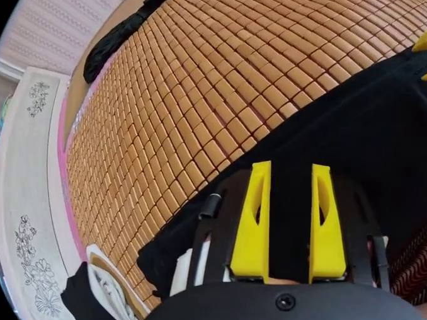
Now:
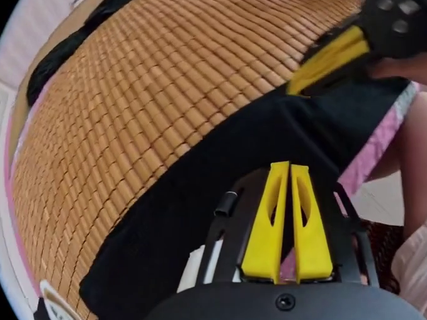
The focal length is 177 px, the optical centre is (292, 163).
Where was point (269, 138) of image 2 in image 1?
[387, 102]
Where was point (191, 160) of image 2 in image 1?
[300, 121]
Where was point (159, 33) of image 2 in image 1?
[238, 1]
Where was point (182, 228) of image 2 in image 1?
[287, 196]
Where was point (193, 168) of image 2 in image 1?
[302, 129]
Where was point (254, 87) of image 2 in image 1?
[359, 51]
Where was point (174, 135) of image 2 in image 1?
[276, 94]
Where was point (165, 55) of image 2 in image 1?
[252, 20]
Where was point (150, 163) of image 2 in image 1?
[246, 124]
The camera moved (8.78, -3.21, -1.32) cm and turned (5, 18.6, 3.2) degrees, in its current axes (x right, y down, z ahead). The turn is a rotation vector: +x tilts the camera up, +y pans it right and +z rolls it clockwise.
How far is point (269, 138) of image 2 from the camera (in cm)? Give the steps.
Same point in image 1: (387, 102)
Lens distortion: too large to triangulate
Depth by eye ≈ 27.5 cm
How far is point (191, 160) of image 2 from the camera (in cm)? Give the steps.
Same point in image 1: (300, 121)
Lens distortion: too large to triangulate
Depth by eye ≈ 25.2 cm
